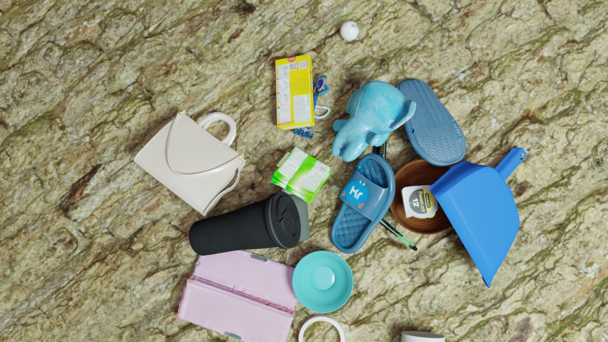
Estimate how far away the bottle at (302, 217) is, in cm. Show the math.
Edges: (284, 189), (302, 242)
Physical size ≈ 11.4 cm
Apparent size = √((302 − 284)² + (242 − 189)²) = 56 px
Focal length ≈ 440 px
Depth = focal length × physical size / apparent size = 440 × 11.4 / 56 = 89.6 cm
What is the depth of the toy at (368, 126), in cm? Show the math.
Edges: (332, 154), (400, 91)
Physical size ≈ 18.3 cm
Apparent size = √((400 − 332)² + (154 − 91)²) = 93 px
Depth = focal length × physical size / apparent size = 440 × 18.3 / 93 = 86.6 cm
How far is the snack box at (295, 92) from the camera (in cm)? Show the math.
Edges: (292, 56), (295, 128)
Physical size ≈ 15.0 cm
Apparent size = √((295 − 292)² + (128 − 56)²) = 72 px
Depth = focal length × physical size / apparent size = 440 × 15.0 / 72 = 91.7 cm
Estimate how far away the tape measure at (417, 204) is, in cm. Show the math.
Edges: (402, 202), (437, 202)
Physical size ≈ 6.6 cm
Apparent size = 437 − 402 = 35 px
Depth = focal length × physical size / apparent size = 440 × 6.6 / 35 = 83.0 cm
